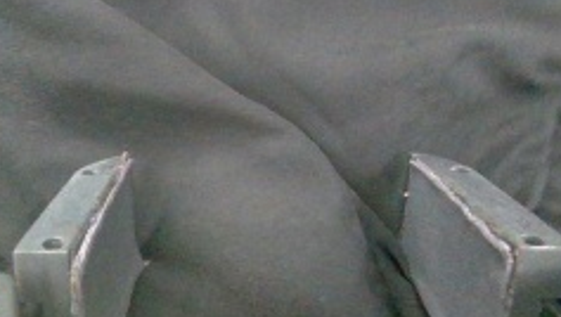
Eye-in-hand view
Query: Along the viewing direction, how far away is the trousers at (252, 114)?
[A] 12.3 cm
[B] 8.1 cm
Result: [A] 12.3 cm
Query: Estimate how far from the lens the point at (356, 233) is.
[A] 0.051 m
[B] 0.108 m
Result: [B] 0.108 m
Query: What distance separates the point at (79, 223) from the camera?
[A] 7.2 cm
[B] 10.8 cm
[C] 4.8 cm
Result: [A] 7.2 cm
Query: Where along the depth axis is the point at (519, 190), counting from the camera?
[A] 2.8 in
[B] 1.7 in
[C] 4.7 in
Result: [C] 4.7 in
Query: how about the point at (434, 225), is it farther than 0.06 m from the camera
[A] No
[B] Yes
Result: [B] Yes
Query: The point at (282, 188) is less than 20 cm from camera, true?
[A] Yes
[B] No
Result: [A] Yes
